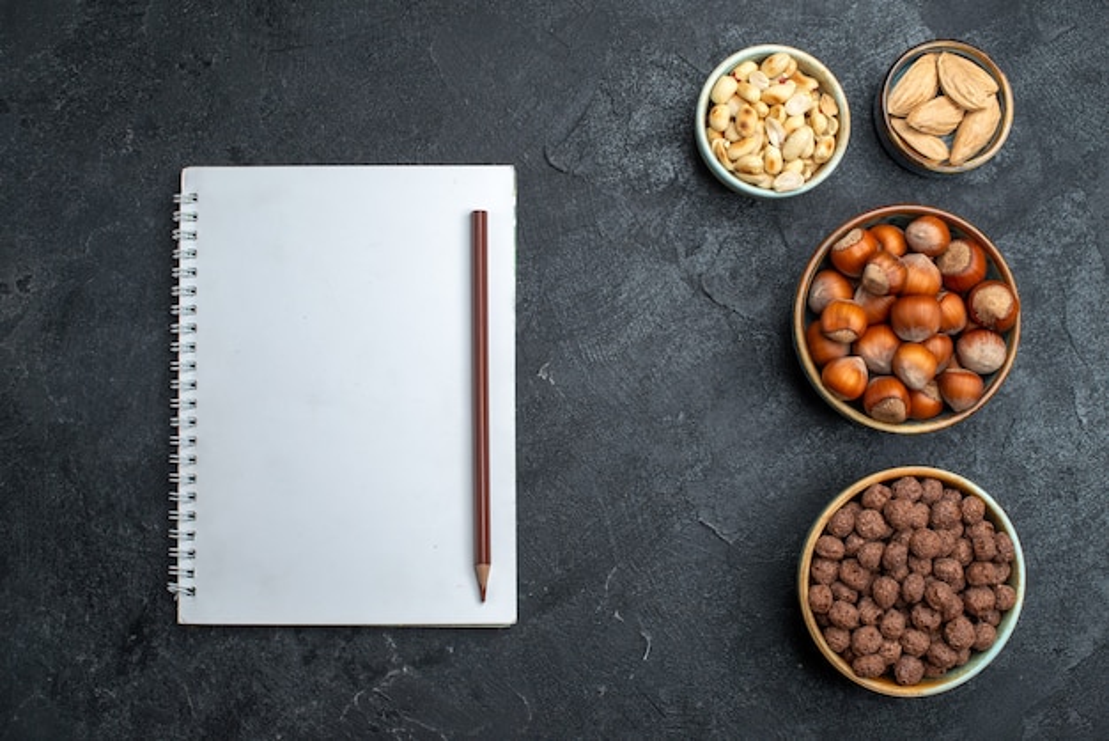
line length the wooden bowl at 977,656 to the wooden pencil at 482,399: 0.25 m
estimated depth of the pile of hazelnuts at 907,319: 0.73 m
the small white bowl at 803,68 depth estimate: 0.77 m
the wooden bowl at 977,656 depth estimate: 0.74 m
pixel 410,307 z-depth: 0.78 m
